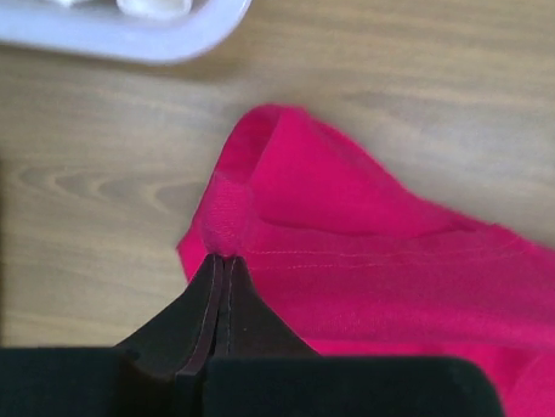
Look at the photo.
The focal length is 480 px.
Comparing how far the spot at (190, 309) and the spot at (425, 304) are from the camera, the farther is the spot at (425, 304).
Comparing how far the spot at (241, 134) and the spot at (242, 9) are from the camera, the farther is the spot at (241, 134).
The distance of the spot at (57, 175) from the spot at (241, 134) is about 0.118 m.
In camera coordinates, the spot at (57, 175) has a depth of 0.289 m.
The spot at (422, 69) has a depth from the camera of 0.287 m.
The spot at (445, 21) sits 0.283 m from the camera.
